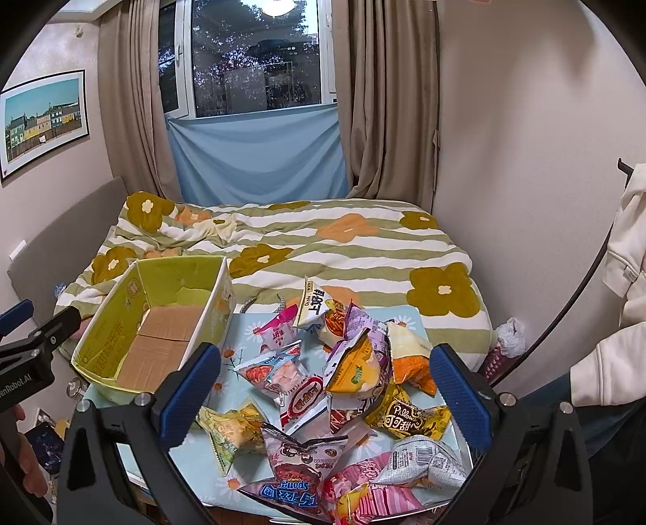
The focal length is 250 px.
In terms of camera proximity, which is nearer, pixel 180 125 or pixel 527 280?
pixel 527 280

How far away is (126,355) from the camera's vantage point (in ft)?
1.292

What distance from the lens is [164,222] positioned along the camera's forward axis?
1.079 m

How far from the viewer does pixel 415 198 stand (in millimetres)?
1516

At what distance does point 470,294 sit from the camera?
74.9 cm

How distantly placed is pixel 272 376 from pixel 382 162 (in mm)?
1348

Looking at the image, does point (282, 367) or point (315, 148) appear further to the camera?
point (315, 148)

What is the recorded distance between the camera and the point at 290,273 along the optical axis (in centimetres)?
89.2

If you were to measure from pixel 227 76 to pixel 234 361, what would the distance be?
1.674 m

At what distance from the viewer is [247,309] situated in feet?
2.597

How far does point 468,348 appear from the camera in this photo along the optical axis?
63.8 centimetres

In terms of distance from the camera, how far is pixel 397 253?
984mm

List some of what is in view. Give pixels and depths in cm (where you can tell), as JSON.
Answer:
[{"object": "blue-lettered packet", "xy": [289, 490]}, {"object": "yellow snack packet", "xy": [408, 418], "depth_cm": 28.5}]

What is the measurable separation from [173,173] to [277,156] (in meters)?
0.716

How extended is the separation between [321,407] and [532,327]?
82.5cm

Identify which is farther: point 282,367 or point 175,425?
point 282,367

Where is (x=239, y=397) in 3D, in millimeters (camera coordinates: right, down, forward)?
(-141, 205, 364)

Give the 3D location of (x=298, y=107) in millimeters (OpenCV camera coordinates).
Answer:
(-162, -1063, 1302)
